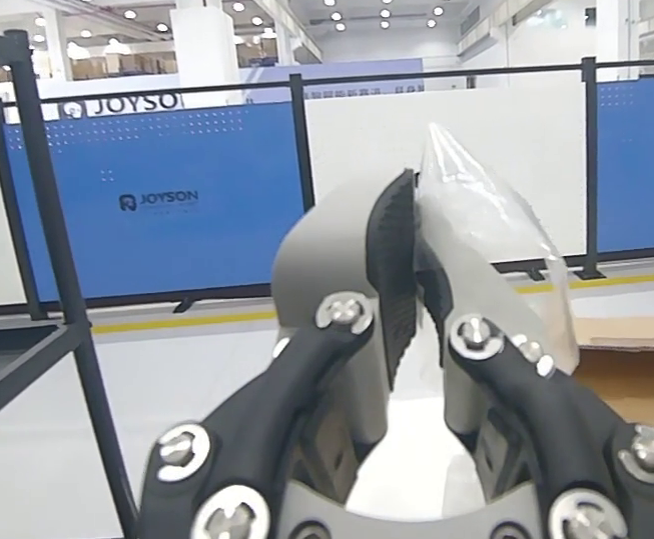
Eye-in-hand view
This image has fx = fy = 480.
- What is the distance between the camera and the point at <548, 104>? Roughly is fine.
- roughly 218 cm
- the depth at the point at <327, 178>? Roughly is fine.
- roughly 240 cm
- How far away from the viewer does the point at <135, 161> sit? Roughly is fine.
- roughly 247 cm
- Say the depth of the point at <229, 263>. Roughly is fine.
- roughly 258 cm
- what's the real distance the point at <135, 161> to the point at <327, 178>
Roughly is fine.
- roughly 94 cm
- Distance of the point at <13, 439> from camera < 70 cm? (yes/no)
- no
